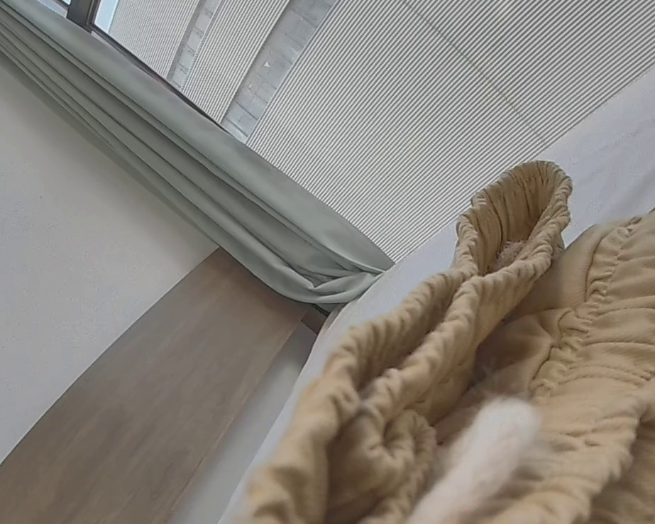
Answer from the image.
[INFO] which farther the surface at 199,170 or the surface at 37,475: the surface at 199,170
[INFO] distance camera to the surface at 551,142: 91 cm
[INFO] the surface at 245,399 z-depth: 100 cm
[INFO] far object the surface at 170,160 vs the surface at 487,165: the surface at 170,160
[INFO] estimated depth of the surface at 275,282: 123 cm
